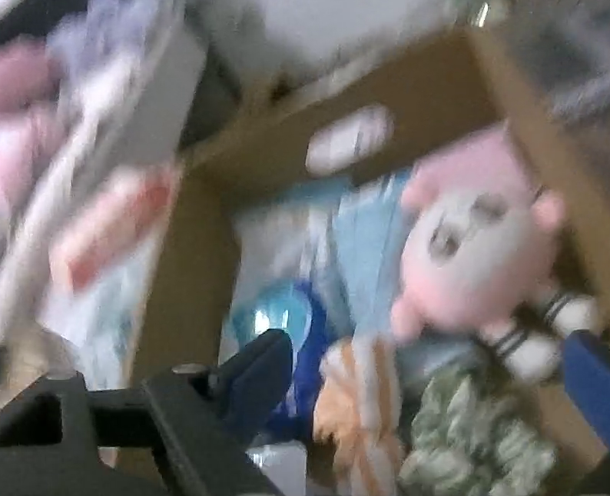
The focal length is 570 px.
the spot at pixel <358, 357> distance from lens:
31.1 cm
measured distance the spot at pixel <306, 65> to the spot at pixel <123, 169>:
114.9 cm
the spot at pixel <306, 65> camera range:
212.4 cm
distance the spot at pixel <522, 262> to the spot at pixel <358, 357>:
10.6 cm
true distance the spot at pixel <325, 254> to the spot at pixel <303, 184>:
9.3 cm
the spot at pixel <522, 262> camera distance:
30.4 cm
